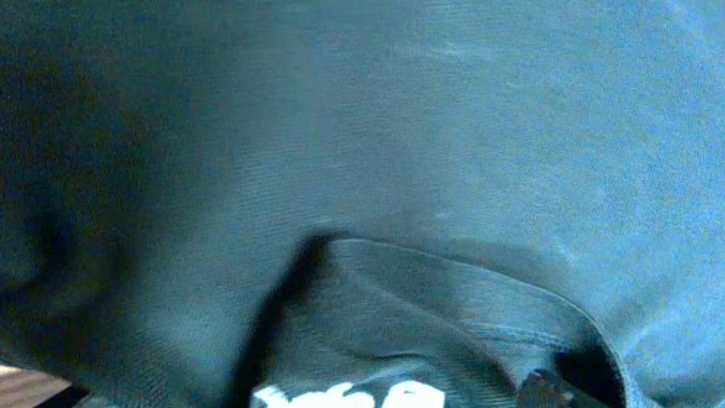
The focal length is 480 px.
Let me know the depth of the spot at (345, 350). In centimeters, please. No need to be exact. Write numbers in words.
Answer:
ten centimetres
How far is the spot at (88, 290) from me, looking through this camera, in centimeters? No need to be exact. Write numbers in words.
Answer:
nine centimetres
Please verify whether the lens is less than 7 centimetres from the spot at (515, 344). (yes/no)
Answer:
no
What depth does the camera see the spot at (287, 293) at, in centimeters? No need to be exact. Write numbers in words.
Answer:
ten centimetres
